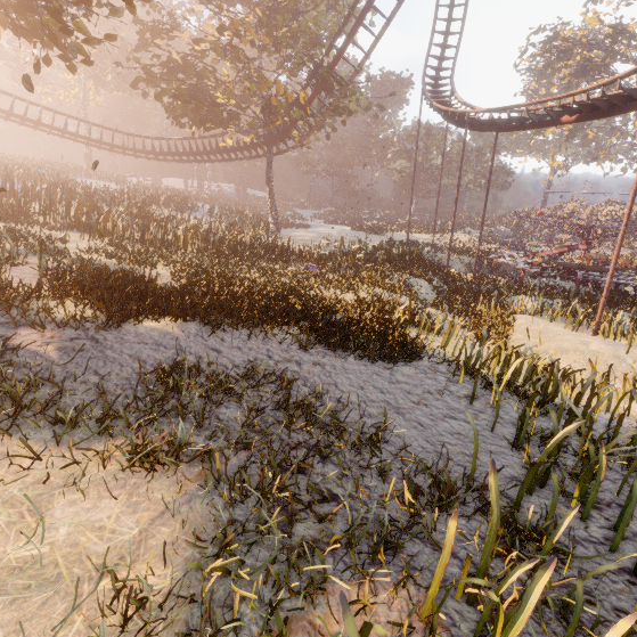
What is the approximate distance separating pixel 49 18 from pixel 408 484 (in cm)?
1422

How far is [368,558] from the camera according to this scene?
324 cm

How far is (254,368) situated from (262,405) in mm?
798

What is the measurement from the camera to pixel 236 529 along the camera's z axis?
3.13 metres

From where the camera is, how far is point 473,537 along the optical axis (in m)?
3.63

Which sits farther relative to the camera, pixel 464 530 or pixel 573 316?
pixel 573 316

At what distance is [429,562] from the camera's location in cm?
329

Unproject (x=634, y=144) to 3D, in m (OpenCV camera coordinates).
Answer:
(40.47, -22.38, 44.94)

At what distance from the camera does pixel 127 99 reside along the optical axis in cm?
5809

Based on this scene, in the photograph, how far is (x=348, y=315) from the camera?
987 cm

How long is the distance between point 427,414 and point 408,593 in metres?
3.25

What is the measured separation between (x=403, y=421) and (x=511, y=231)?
158 feet

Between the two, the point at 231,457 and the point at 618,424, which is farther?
the point at 618,424

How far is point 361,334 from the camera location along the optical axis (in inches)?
366

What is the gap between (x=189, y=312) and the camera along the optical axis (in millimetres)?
8128

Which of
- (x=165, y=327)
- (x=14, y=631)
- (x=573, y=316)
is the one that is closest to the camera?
(x=14, y=631)

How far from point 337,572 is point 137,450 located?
2.26 metres

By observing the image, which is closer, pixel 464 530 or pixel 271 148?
pixel 464 530

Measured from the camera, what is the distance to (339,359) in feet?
24.5

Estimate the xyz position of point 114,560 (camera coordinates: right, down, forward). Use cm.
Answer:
(-156, 184, 290)

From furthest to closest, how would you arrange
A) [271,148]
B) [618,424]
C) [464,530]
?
[271,148], [618,424], [464,530]

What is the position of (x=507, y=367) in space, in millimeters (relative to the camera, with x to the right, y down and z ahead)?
(4569, 1169, 8706)

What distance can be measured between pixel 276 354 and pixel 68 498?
13.6 feet
